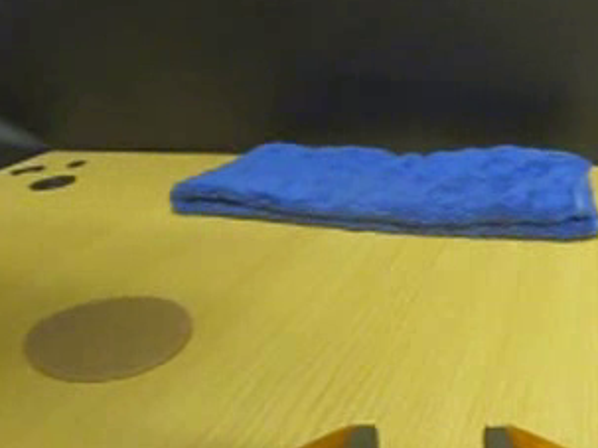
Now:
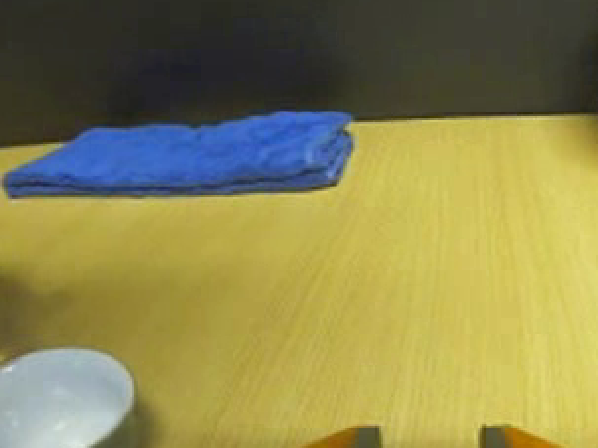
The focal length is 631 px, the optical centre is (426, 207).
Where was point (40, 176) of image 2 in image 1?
[224, 192]
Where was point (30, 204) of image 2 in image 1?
[207, 223]
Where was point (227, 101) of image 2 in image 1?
[454, 126]
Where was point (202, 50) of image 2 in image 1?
[434, 65]
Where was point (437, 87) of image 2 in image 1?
out of view
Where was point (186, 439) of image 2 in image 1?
out of view
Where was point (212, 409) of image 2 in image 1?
out of view
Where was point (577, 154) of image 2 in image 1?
out of view
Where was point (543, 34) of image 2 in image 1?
out of view
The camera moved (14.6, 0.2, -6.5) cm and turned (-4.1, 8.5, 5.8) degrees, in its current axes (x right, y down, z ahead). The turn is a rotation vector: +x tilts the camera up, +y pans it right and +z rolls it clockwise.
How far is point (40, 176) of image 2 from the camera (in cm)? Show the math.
Same point in image 1: (224, 192)
Lens distortion: too large to triangulate
Depth by eye ≈ 58.3 cm
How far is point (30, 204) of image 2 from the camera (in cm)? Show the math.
Same point in image 1: (207, 223)
Lens distortion: too large to triangulate
Depth by eye ≈ 56.2 cm
